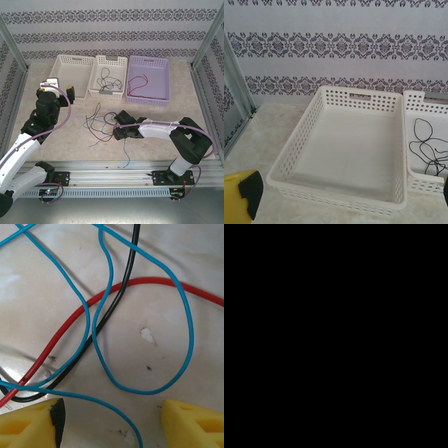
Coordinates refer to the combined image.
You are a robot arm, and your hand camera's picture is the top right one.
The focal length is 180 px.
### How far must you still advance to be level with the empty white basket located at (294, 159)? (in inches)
About 10.7in along the axis.

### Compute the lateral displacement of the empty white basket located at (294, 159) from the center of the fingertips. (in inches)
Something like 5.4in left.

